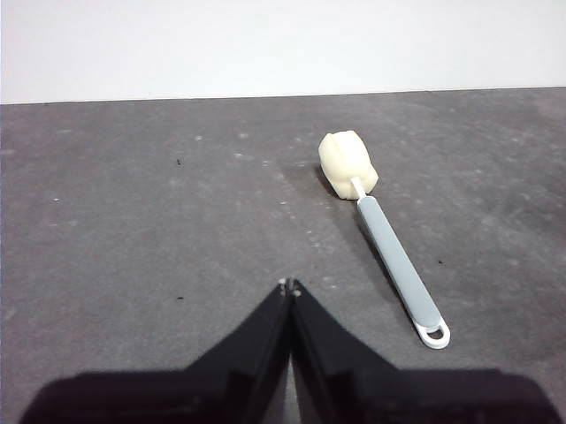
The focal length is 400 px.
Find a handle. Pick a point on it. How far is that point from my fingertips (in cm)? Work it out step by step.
Where the fingertips would meet: pixel (292, 308), depth ≈ 12.3 cm
Handle: pixel (427, 320), depth ≈ 27.8 cm
Ahead = object depth - fingertip depth = 27.8 - 12.3 = 15.5 cm
Right of the fingertips ≈ 9.4 cm
Down from the fingertips ≈ 4.5 cm
Straight-line distance = sqrt(ahead^2 + right^2 + down^2) = sqrt(15.5^2 + 9.4^2 + 4.5^2) = 18.7 cm
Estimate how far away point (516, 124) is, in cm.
67.7
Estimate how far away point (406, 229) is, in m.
0.39
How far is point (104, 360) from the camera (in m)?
0.25
